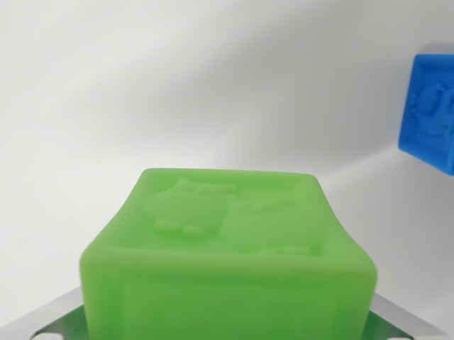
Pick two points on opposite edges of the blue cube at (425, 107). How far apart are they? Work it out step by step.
True size ~ 5.9 cm
Endpoints: (425, 54), (425, 162)
Size in pixels = 162 - 54 = 108 px
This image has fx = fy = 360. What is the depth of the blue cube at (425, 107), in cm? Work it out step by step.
Distance = focal length * true size / size in pixels = 360 * 5.9 / 108 = 19.7 cm
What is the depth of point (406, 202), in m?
0.220
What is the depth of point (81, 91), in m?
0.202
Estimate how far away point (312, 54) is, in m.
0.197
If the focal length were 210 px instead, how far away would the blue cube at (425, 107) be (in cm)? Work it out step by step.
Distance = focal length * true size / size in pixels = 210 * 5.9 / 108 = 11.5 cm
